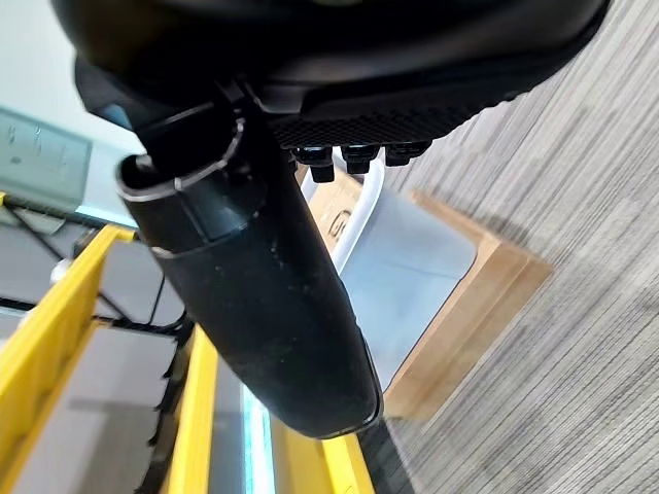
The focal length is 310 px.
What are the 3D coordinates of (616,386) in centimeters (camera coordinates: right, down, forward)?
(47.1, 21.2, 50.9)

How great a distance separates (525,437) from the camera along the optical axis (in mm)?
605

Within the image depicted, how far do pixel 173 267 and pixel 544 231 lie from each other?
809 mm

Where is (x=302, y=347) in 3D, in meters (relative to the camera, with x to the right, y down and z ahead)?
(-0.007, 0.022, 0.078)

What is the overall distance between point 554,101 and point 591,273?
0.454m

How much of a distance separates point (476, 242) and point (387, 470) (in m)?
0.690

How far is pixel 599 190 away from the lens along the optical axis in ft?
2.028

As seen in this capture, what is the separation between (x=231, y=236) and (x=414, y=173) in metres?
1.241

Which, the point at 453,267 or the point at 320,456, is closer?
the point at 453,267

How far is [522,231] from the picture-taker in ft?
2.421

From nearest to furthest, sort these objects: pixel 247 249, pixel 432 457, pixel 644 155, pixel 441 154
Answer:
pixel 247 249, pixel 644 155, pixel 432 457, pixel 441 154

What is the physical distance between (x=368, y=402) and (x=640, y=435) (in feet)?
2.071

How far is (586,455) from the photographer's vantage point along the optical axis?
0.517 meters

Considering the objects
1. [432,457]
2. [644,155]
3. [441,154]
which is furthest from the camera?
[441,154]

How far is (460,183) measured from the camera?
966mm

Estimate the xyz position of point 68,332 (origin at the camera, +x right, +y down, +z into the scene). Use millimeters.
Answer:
(-789, 226, 935)

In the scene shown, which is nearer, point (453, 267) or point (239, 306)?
point (239, 306)

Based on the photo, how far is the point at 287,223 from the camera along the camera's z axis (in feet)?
0.225

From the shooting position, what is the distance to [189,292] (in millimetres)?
69

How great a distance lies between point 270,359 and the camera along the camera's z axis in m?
0.078

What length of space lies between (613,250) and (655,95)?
1.018 feet

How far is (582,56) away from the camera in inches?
28.75
